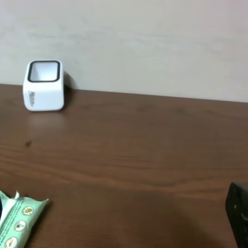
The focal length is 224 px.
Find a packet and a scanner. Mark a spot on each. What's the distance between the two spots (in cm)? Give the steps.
Packet: at (18, 217), depth ~ 24.3 cm
Scanner: at (42, 85), depth ~ 48.0 cm
Gap across the image ~ 18.9 cm
Depth gap = 48.0 - 24.3 = 23.7 cm
Total distance = sqrt(gap across the image**2 + depth gap**2) = sqrt(18.9**2 + 23.7**2) = 30.3 cm
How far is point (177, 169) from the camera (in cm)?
35.1
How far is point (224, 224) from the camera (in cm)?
26.9
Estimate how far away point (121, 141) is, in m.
0.413
